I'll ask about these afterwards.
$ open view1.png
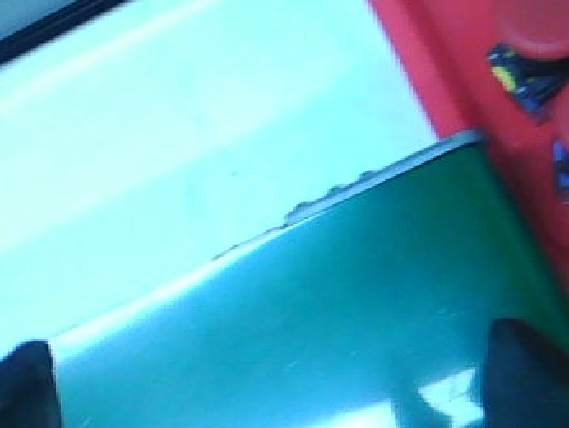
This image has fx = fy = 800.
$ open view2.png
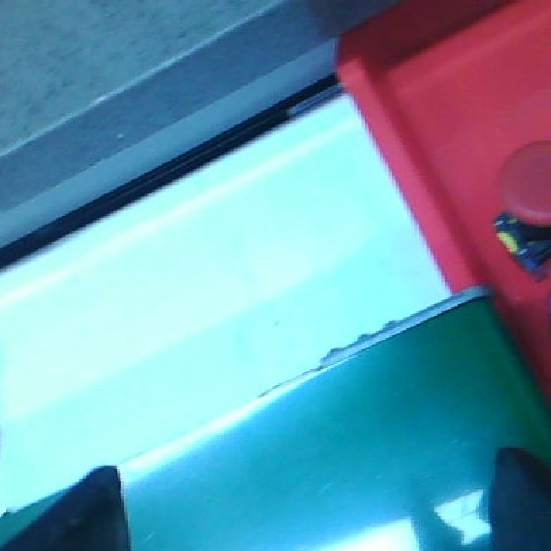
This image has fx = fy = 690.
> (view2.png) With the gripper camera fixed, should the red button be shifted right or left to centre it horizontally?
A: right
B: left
B
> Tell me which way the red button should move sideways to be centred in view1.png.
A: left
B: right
A
